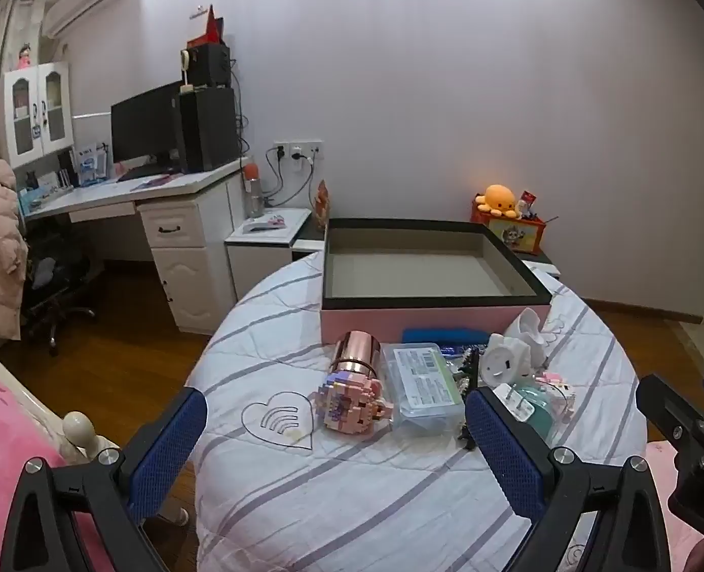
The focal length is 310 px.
Q1. The point at (x=378, y=309) closer than the point at (x=289, y=80)? (yes/no)
A1. yes

Q2. When you look at this photo, can you tell me which of the two, the point at (x=452, y=262) or the point at (x=582, y=155), is positioned farther away from the camera that took it?
A2. the point at (x=582, y=155)

Q3. What's the range from the camera to the point at (x=377, y=395)?
A3. approximately 244 mm

Q4. From where this photo was taken, how far away is the point at (x=408, y=120)?
A4. approximately 1265 mm

